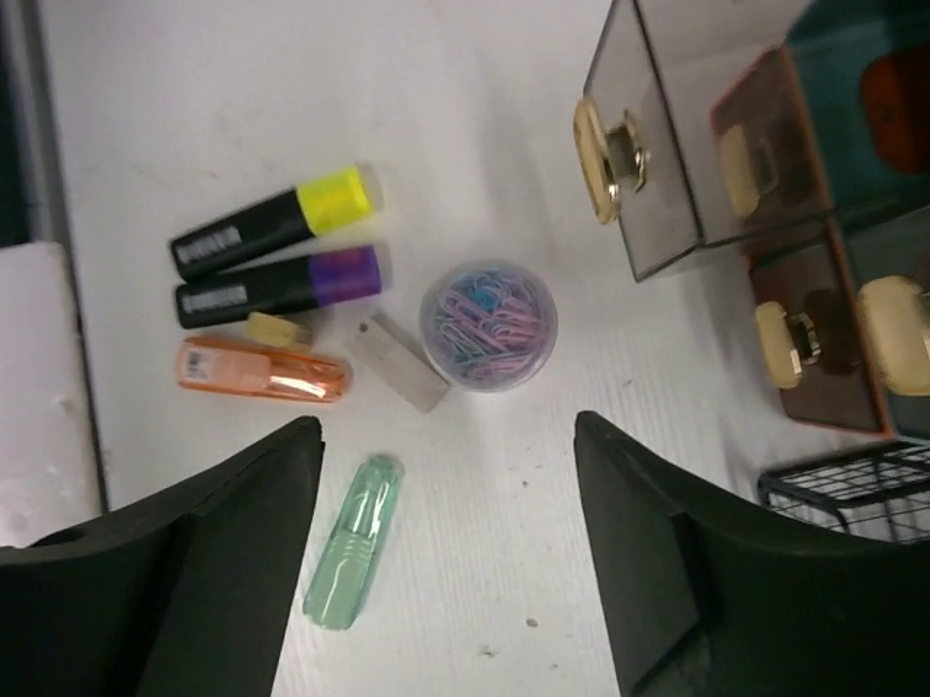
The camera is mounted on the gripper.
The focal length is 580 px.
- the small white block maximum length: 54 mm.
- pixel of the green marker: (x=352, y=542)
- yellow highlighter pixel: (x=278, y=224)
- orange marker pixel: (x=263, y=371)
